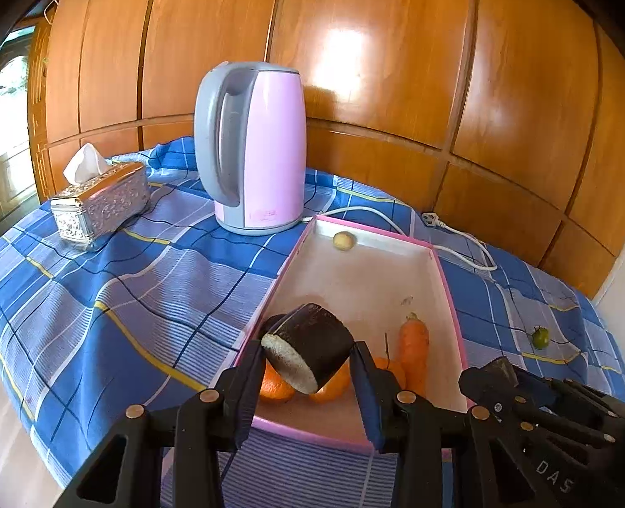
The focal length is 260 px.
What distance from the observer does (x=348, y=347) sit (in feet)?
0.344

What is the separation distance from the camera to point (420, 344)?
20.0 cm

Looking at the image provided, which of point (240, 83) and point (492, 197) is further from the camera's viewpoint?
point (492, 197)

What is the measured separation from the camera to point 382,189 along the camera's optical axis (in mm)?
513

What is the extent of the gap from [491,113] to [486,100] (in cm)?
2.9

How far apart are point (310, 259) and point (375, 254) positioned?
0.328ft

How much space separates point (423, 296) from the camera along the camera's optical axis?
29.9cm

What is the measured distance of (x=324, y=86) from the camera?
425 millimetres

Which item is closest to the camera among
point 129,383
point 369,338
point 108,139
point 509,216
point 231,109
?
point 129,383

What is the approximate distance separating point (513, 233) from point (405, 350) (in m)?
0.507

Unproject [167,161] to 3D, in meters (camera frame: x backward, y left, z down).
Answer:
(-0.554, 0.369, -0.249)

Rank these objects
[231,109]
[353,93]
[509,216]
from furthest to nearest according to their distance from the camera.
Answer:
[509,216] > [353,93] > [231,109]

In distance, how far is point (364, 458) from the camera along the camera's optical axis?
0.136 m

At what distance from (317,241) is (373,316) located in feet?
0.480

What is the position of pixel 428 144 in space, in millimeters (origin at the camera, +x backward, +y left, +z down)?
(-442, -230, -223)

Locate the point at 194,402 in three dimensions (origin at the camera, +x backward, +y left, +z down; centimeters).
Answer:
(-6.5, 3.8, 4.6)

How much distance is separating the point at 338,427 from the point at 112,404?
6.70 inches

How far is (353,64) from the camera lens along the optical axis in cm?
38.8

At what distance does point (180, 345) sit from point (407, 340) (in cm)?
20.1

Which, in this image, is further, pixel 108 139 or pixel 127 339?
pixel 108 139

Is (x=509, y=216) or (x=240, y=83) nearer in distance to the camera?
(x=240, y=83)

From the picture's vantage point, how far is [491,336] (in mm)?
265

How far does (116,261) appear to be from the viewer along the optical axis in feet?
0.869
